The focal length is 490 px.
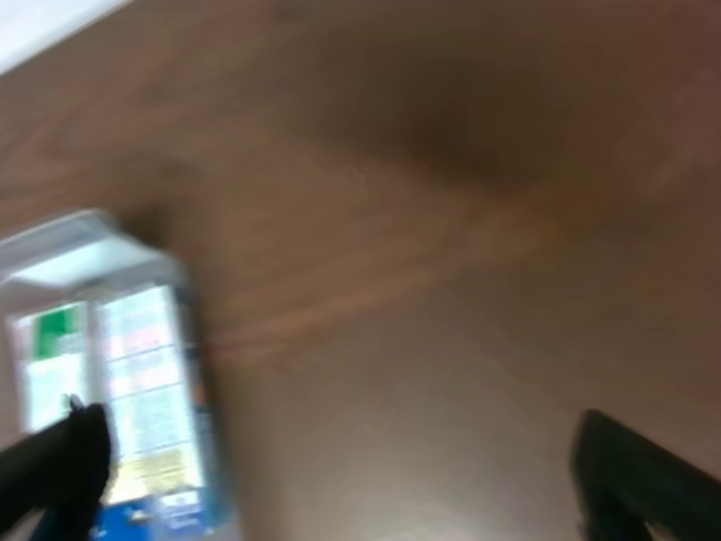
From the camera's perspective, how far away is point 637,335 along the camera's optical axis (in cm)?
30.4

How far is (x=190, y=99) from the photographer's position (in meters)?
0.396

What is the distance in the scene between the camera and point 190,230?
37.9 centimetres

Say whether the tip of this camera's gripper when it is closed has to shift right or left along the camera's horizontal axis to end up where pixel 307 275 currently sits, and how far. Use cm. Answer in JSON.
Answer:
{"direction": "left", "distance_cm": 3.5}

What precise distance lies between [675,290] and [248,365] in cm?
28.5

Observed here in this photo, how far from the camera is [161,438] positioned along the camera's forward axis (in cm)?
32.3

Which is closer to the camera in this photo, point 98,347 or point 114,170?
point 98,347

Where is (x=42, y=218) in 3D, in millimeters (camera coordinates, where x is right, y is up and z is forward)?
(-278, 45, 413)

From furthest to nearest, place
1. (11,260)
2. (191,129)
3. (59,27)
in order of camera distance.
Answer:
(59,27), (191,129), (11,260)

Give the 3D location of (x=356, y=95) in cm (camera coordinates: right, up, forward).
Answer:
(-0.3, 13.2, 36.6)

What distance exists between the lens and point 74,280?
1.159 ft

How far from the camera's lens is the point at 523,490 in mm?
305

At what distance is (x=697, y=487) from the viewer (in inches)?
2.62

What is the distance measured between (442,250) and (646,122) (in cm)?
15.5

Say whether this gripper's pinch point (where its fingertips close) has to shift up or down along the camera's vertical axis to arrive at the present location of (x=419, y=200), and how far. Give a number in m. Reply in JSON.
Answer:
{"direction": "up", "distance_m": 0.084}

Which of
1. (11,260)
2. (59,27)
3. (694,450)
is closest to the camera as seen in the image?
(694,450)

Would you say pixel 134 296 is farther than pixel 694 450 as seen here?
Yes

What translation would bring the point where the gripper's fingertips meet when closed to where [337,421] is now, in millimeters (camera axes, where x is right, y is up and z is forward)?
(-13, -69, 240)

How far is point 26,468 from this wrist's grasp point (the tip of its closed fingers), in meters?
0.052

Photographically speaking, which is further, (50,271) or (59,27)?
(59,27)

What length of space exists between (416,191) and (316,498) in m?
0.222

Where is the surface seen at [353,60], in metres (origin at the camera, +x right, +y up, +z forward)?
(-0.006, 0.160, 0.371)

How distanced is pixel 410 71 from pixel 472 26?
0.054 m

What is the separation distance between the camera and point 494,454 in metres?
0.311

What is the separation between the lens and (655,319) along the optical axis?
0.995 ft

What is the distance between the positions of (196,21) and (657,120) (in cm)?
36.2

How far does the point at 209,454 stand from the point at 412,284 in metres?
0.180
